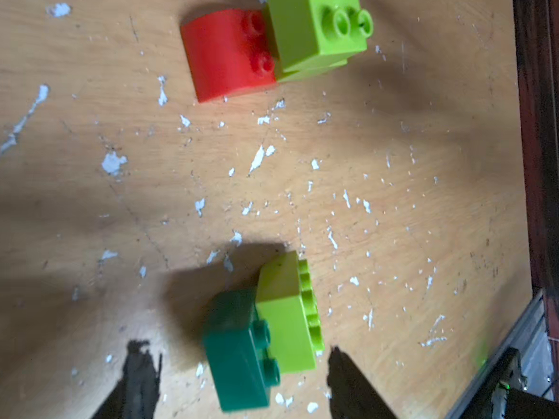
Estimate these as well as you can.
Question: left or right: which way must the lime green brick at (322, 28) be moved to line up with the gripper?
Answer: left

Question: Straight-line check: does the red plastic brick at (230, 59) lie more than 25 cm from the fingertips? True or false?
Answer: False.

Question: If the goal is to close the gap to the lime green brick at (322, 28), should the gripper travel up or down in the image?
Answer: up

